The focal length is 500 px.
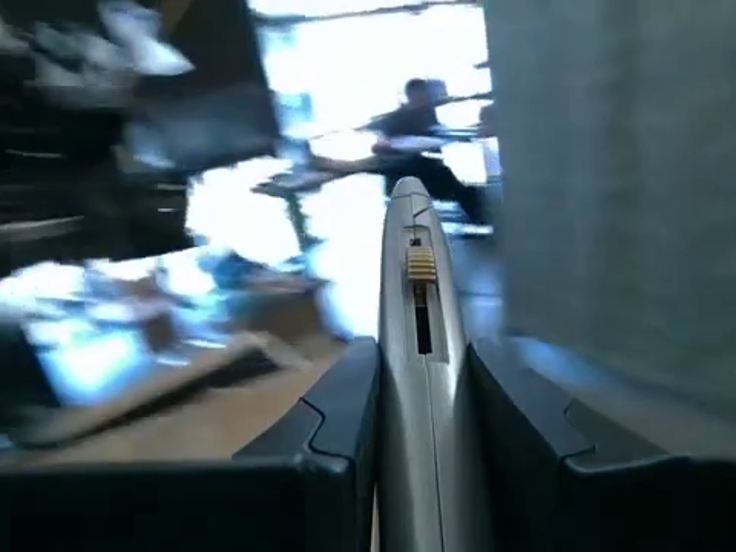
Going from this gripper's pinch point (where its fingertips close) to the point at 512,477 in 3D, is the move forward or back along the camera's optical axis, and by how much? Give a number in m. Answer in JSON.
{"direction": "back", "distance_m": 0.037}

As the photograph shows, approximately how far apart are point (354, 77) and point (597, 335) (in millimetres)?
2366

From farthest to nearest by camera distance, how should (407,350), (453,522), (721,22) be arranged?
(721,22)
(407,350)
(453,522)

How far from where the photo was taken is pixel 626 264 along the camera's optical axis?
1.462 metres

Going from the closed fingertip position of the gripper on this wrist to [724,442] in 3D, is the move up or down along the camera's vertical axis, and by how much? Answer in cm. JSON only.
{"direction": "down", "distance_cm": 44.3}

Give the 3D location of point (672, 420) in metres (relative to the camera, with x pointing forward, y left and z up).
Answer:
(1.460, -0.914, -0.435)

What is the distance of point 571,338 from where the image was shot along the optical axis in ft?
5.747

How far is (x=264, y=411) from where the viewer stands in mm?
614

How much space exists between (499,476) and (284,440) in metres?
0.037

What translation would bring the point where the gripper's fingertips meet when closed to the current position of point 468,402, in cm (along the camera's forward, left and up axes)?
(-2.1, -0.5, -0.4)

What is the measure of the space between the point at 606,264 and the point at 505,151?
1.654 ft

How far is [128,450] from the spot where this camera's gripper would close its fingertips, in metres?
0.612

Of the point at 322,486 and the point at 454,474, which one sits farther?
the point at 454,474

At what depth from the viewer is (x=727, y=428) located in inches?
54.52

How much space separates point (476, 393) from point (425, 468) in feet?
0.054

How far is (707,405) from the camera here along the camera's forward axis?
1.421 meters

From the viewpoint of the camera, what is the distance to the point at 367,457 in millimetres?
60

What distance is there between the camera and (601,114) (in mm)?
1346

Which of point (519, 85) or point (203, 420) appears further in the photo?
point (519, 85)

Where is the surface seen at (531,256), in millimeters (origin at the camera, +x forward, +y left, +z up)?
(1768, -587, 69)

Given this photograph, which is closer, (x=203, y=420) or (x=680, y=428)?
(x=203, y=420)

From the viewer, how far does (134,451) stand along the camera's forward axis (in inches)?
23.56

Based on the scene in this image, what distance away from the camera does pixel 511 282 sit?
74.65 inches

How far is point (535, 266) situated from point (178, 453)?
1464 millimetres

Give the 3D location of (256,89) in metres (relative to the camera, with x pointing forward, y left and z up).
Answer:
(3.043, 0.679, 1.141)

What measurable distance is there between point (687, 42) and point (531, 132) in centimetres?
51.7

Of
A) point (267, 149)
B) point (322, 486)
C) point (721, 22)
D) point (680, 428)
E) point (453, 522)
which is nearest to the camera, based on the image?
point (322, 486)
